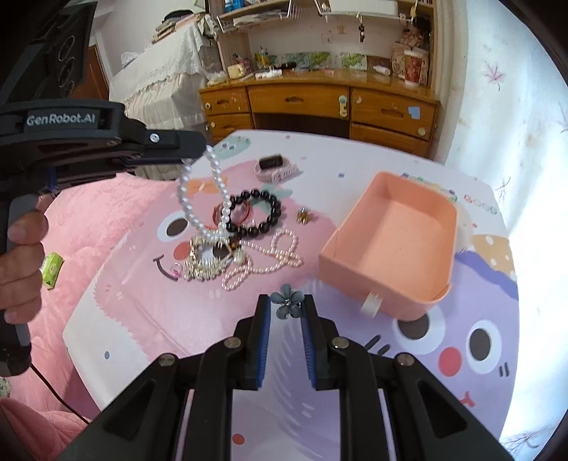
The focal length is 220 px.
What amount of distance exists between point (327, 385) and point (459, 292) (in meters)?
0.24

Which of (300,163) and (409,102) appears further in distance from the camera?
(409,102)

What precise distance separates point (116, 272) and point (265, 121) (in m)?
1.00

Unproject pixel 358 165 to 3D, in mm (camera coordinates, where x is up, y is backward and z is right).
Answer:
(145, -366, 135)

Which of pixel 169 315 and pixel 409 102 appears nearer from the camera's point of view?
pixel 169 315

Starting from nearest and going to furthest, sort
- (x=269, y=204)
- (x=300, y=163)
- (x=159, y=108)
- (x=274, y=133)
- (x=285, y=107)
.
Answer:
(x=269, y=204)
(x=300, y=163)
(x=274, y=133)
(x=285, y=107)
(x=159, y=108)

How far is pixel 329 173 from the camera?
358mm

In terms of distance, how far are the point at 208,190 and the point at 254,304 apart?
0.789ft

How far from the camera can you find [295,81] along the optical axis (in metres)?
0.71

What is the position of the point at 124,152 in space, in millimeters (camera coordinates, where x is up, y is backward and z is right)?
(51, -88, -88)

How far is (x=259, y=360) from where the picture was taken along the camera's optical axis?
7.2cm

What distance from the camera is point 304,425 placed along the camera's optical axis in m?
0.15

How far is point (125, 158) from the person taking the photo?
0.323ft

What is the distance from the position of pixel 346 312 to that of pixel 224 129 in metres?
1.22

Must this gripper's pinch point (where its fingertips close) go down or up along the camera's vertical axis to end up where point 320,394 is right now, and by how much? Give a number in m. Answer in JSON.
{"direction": "down", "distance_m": 0.102}

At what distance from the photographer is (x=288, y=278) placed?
245 millimetres

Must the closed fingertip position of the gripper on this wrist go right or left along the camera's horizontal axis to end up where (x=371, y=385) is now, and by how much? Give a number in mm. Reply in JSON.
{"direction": "right", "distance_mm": 26}

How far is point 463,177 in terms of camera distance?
32.6cm

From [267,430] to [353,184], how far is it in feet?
1.16

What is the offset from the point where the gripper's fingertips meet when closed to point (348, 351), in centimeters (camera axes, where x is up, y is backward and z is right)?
(-0.4, 5.7, 2.3)

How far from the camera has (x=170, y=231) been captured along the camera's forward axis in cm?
32.1

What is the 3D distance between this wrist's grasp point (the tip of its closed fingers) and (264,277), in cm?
12.3

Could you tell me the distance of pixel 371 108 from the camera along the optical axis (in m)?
0.67

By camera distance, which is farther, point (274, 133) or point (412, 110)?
point (412, 110)

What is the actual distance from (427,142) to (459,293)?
73.0cm

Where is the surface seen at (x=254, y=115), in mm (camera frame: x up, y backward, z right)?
(650, -946, -154)

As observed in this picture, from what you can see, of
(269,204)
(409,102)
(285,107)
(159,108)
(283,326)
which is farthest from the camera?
(159,108)
